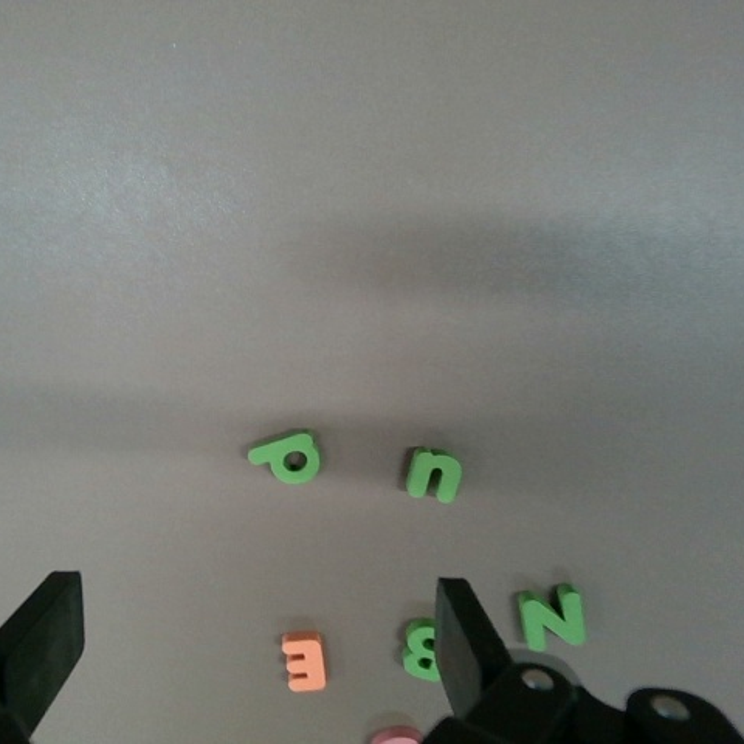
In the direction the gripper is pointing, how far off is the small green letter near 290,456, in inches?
5.4
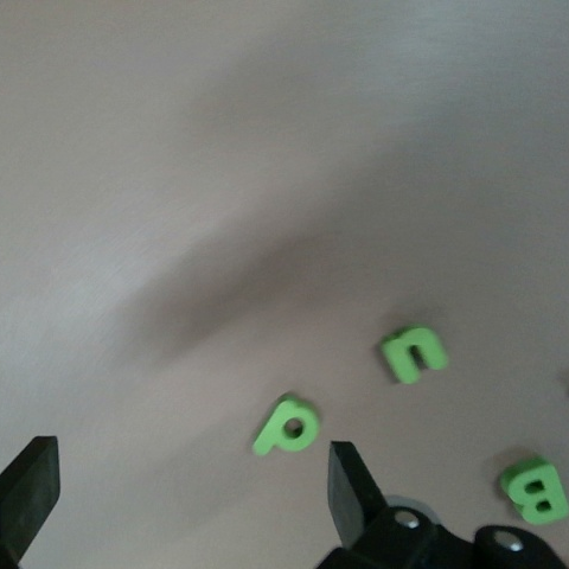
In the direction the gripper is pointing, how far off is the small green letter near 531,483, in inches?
2.6
